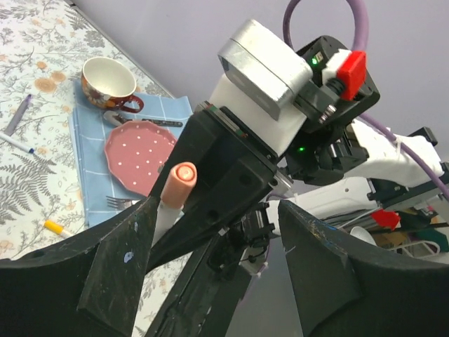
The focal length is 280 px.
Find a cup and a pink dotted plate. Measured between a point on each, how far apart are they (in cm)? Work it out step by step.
Cup: pixel (108, 82), depth: about 62.6 cm
Pink dotted plate: pixel (139, 145), depth: about 63.2 cm
Offset in the image plane: about 16.0 cm
Depth offset = 63.2 - 62.6 = 0.6 cm
Total distance = sqrt(offset in the image plane^2 + depth offset^2) = sqrt(16.0^2 + 0.6^2) = 16.0 cm
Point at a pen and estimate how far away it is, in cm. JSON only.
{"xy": [22, 108], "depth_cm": 52.6}
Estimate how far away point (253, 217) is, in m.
0.560
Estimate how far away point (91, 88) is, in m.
0.554
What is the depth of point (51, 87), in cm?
58.8
